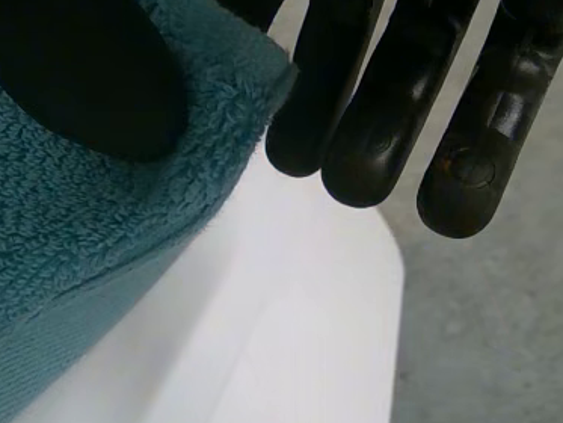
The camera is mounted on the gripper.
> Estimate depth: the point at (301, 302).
That's 380 mm.
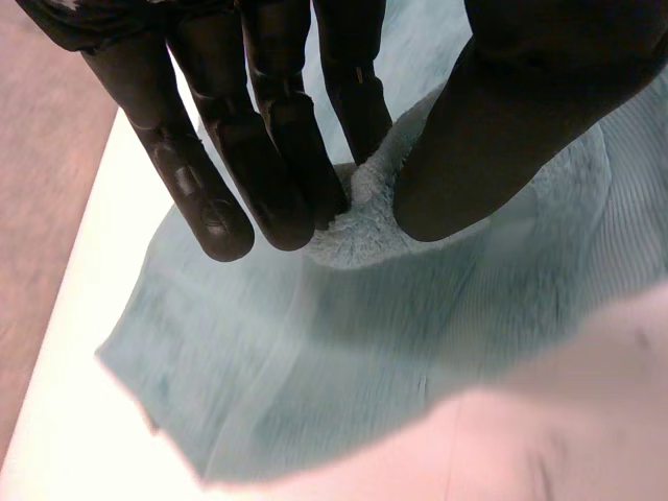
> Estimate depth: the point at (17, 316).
That's 491 mm.
